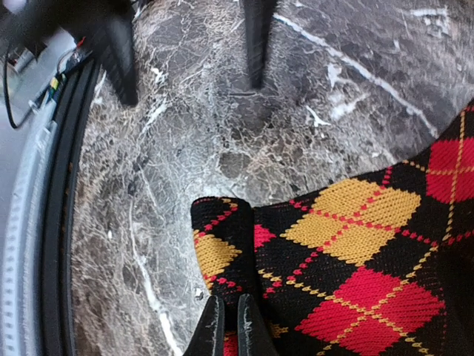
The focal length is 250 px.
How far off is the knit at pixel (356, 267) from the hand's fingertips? about 5.1 cm
